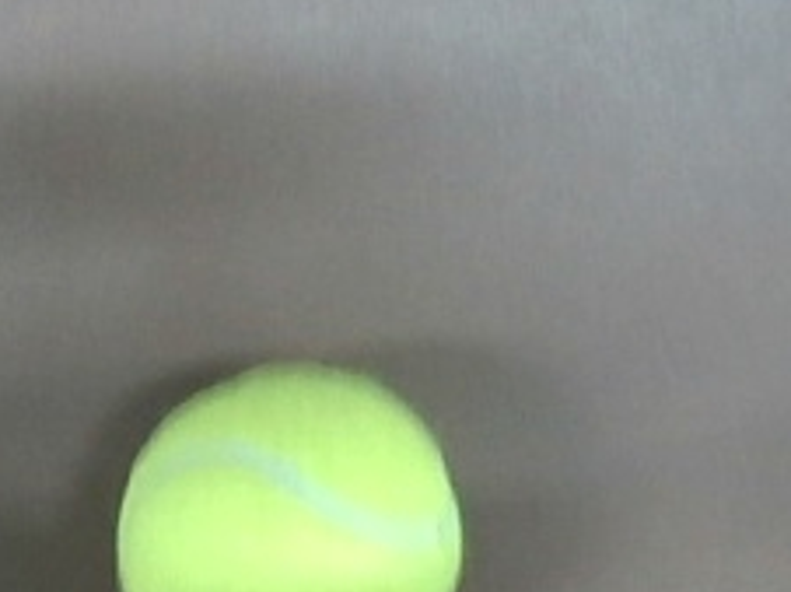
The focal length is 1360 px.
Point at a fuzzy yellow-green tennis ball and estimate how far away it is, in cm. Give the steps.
Position in the image: (288, 513)
Edges: (120, 542), (460, 542)
Size in pixels = 460 - 120 = 340 px
Actual size ≈ 6.6 cm
Depth = focal length * actual size / size in pixels = 1360 * 6.6 / 340 = 26.4 cm
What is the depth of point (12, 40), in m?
0.28
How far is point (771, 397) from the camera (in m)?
0.30
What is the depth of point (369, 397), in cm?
26.8
